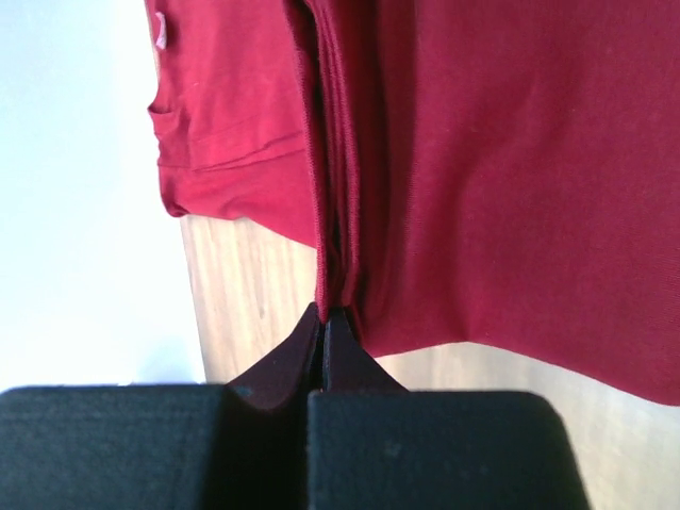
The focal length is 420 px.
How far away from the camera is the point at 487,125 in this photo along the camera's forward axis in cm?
16.3

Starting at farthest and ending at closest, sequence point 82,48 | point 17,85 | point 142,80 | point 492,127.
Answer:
point 142,80
point 82,48
point 17,85
point 492,127

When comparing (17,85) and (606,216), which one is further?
(17,85)

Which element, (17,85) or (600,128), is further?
(17,85)

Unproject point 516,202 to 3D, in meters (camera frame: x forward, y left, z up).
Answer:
(0.167, -0.071, 0.021)

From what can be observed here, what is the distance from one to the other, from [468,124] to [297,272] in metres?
0.19

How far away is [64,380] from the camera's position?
42.2 centimetres

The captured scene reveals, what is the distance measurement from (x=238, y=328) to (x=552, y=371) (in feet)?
0.97

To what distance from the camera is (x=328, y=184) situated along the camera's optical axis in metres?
0.15

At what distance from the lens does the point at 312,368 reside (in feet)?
0.29

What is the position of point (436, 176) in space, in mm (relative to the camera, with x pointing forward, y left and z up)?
(176, -41, 33)

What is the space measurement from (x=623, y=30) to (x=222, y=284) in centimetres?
36.2

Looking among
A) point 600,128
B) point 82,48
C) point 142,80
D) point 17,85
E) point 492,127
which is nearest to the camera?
point 600,128

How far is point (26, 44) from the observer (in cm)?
35.5

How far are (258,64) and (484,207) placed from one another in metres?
0.18

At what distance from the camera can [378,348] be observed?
192 millimetres

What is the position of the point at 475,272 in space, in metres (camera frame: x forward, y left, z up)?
(0.186, -0.061, -0.008)

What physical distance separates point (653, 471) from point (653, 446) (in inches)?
0.47

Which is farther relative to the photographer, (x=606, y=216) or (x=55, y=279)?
(x=55, y=279)

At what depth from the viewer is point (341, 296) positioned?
0.480 ft

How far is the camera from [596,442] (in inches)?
7.47

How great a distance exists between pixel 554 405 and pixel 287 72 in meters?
0.23

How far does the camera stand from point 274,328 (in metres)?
0.36
